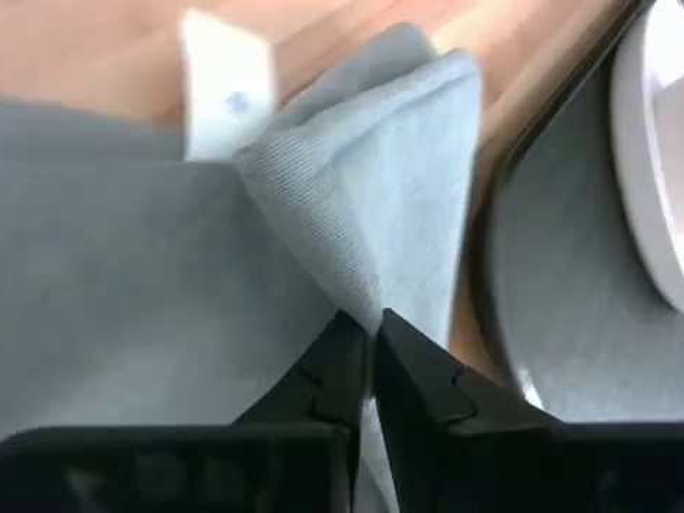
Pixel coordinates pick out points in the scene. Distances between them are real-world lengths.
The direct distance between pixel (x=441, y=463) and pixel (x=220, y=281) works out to 0.083 m.
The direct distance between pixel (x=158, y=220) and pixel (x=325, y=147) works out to 0.046 m.
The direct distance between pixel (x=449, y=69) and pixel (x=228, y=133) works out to 0.083 m.
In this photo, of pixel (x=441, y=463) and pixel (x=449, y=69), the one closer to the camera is pixel (x=441, y=463).
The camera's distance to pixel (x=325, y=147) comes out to 0.118 m.
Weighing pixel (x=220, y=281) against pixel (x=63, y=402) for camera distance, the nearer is pixel (x=63, y=402).
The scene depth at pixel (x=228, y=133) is 0.134 m.
